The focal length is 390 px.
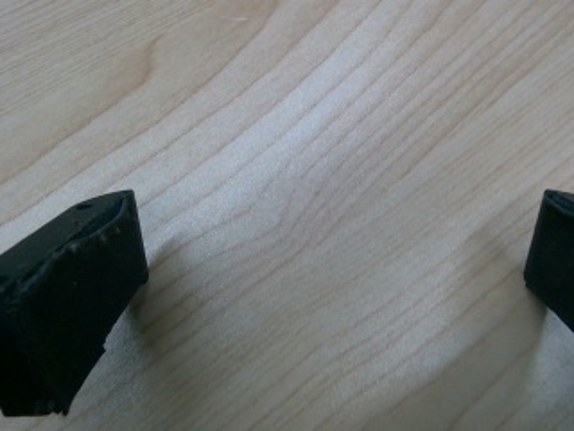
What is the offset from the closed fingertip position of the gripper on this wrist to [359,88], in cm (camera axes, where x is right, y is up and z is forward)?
(0.5, 4.4, 0.2)

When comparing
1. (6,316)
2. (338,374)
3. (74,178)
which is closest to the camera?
(6,316)

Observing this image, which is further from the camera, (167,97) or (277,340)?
(167,97)

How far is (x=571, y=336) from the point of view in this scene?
0.085 meters

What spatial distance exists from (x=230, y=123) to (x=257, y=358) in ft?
0.207

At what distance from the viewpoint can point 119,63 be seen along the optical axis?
0.120m

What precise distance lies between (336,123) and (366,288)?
47 millimetres

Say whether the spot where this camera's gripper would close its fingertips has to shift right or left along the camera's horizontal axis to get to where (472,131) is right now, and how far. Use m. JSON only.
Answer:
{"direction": "right", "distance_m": 0.036}

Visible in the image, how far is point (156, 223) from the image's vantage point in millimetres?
99

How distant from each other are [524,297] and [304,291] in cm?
5.3

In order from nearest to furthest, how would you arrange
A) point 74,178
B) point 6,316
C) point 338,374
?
point 6,316 → point 338,374 → point 74,178

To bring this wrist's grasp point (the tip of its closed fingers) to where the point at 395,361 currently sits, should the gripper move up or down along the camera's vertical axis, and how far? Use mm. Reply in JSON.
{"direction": "down", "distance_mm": 26}

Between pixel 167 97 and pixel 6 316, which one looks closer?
pixel 6 316

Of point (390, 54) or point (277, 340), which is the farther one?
point (390, 54)

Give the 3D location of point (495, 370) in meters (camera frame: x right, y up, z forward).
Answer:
(0.046, -0.034, 0.083)

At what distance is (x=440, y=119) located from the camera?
109mm

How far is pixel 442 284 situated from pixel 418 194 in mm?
24

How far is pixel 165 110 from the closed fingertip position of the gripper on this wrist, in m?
0.063

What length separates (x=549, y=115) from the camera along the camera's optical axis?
0.355 ft

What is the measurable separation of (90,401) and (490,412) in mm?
85

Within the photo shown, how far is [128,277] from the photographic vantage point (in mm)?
78

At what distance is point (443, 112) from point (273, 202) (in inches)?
2.21

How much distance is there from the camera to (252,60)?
4.68 inches

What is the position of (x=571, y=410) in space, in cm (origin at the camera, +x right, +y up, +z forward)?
(6.1, -4.2, 8.0)

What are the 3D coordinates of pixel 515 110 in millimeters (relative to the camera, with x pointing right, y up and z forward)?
(67, 31, 109)

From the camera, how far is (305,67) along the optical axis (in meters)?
0.117

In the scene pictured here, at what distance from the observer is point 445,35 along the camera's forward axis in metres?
0.121
